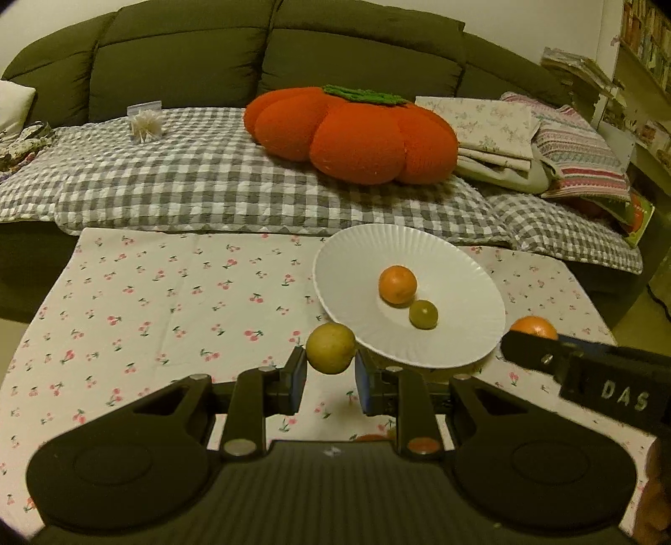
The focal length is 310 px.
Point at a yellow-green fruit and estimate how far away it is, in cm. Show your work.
Position in the image: (331, 343)
Endpoints: (319, 371), (342, 324)
Apparent span = sqrt((342 - 319)^2 + (371 - 324)^2) = 52 px
Physical span: about 2.6 cm
Distance = focal length * physical span / apparent span = 310 * 2.6 / 52 = 15.5 cm
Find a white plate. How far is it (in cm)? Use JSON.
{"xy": [348, 266], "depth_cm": 34.4}
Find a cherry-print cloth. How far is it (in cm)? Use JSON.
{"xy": [141, 311], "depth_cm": 28.3}
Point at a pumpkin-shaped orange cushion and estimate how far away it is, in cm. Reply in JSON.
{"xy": [357, 142], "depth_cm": 37.3}
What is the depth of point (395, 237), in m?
0.39
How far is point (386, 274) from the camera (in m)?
0.33
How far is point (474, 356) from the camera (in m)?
0.25
